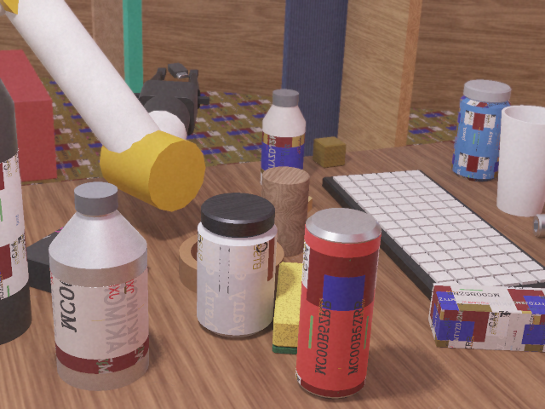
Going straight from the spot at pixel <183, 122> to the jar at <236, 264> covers 282 mm.
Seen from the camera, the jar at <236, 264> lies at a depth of 650 mm.
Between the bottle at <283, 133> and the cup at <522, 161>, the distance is 266 mm.
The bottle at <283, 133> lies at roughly 949 mm from the camera.
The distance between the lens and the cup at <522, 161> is 910 mm.
